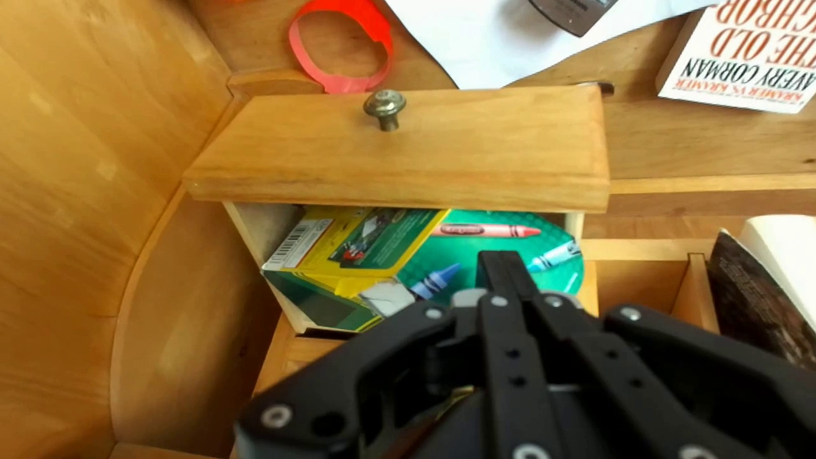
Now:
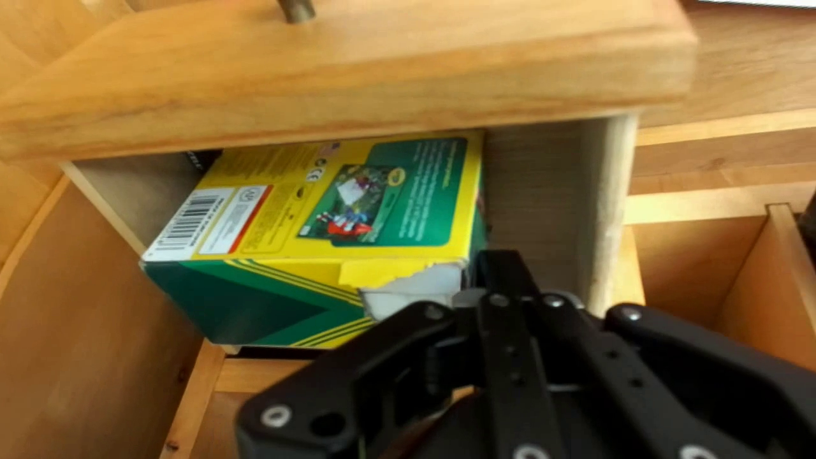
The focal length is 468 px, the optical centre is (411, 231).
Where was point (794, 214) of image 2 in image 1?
[705, 261]
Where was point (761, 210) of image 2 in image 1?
[685, 257]
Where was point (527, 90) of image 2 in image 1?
[523, 196]
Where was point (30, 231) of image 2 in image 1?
[155, 233]
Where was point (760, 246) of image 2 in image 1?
[685, 283]
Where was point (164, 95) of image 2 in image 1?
[312, 174]
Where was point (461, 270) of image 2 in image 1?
moved
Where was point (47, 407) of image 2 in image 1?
[158, 364]
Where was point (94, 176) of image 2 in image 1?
[240, 209]
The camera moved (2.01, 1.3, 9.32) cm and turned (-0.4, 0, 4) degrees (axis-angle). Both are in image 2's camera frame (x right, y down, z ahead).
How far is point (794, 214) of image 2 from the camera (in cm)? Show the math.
In image 1: (705, 261)
Lens distortion: small
Without the rotation = (705, 261) rotated by (0.4, 0, -4) degrees = (706, 237)
Disparity in x = 706 − 794 = -88 px
Pixels from centre = 706 − 411 = 295 px
Depth = (focal length × move right − pixels from centre × move ahead) / disparity = (468 × 2.01 − 295 × 9.32) / (-88) = (940.68 − 2749.4) / (-88) = -1808.72 / (-88) = 20.6 cm
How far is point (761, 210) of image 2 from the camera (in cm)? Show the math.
In image 1: (685, 257)
Lens distortion: small
Without the rotation = (685, 257) rotated by (0.4, 0, -4) degrees = (686, 235)
Disparity in x = 686 − 761 = -75 px
Pixels from centre = 686 − 411 = 275 px
Depth = (focal length × move right − pixels from centre × move ahead) / disparity = (468 × 2.01 − 275 × 9.32) / (-75) = (940.68 − 2563) / (-75) = -1622.32 / (-75) = 21.6 cm
